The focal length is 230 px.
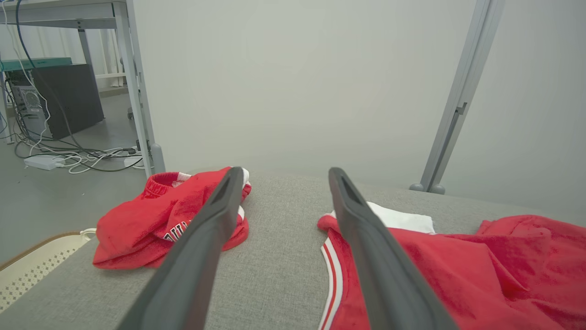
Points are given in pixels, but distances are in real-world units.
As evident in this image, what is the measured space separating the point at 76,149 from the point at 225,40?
1.323 m

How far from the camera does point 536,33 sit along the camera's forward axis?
504 millimetres

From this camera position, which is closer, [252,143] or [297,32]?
[297,32]

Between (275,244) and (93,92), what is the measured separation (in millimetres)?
2167

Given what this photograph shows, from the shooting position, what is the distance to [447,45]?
1.812 ft

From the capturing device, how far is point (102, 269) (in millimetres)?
218

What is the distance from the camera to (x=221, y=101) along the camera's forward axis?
2.421ft

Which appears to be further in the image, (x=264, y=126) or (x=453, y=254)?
(x=264, y=126)

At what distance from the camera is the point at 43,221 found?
782mm

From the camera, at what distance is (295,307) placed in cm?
20.7

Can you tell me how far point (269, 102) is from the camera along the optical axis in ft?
2.312

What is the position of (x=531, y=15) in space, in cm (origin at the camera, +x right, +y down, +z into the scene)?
(56.5, -34.4, 49.3)

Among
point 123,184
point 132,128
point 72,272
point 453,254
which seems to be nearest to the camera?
point 453,254

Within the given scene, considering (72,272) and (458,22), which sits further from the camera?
(458,22)

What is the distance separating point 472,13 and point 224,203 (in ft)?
2.396

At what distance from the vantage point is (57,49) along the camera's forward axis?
87.56 inches

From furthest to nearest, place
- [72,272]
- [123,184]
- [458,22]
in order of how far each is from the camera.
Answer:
[123,184], [458,22], [72,272]

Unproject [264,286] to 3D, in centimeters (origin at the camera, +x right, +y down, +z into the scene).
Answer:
(-2.9, 12.9, 22.5)

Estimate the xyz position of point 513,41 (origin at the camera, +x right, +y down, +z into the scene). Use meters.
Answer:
(0.541, -0.292, 0.522)

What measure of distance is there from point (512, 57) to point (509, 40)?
0.142ft

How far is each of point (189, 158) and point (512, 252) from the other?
901 mm

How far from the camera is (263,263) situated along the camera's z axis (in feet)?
0.820

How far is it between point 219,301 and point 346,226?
0.192 meters
